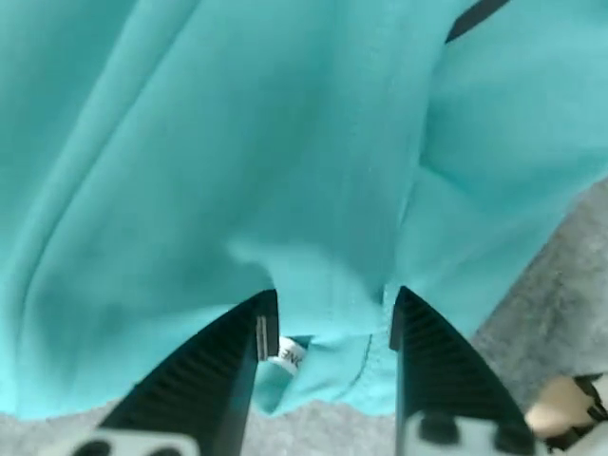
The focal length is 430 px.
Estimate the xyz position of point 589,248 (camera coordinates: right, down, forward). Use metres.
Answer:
(0.099, 0.007, 0.148)

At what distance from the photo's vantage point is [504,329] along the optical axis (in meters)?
0.160

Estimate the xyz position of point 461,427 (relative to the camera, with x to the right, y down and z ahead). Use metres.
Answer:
(0.028, 0.035, 0.076)

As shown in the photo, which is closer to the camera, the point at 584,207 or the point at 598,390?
the point at 584,207

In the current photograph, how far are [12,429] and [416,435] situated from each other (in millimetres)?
156

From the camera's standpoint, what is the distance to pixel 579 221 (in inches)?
5.62

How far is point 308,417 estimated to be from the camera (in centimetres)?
16.9

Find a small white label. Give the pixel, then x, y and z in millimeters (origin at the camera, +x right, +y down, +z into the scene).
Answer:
[290, 354], at (-4, 39, 134)

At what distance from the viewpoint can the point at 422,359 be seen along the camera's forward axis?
0.097 m

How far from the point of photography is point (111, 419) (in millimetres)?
79

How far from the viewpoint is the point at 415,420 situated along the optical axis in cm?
7.9

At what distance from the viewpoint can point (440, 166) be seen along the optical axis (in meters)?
0.124

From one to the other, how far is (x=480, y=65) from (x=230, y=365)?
0.099 m

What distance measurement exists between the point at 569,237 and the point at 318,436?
0.120 m

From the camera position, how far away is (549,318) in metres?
0.160

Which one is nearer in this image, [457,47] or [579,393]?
[457,47]

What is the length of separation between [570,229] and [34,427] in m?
0.203

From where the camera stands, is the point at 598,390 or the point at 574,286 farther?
the point at 598,390
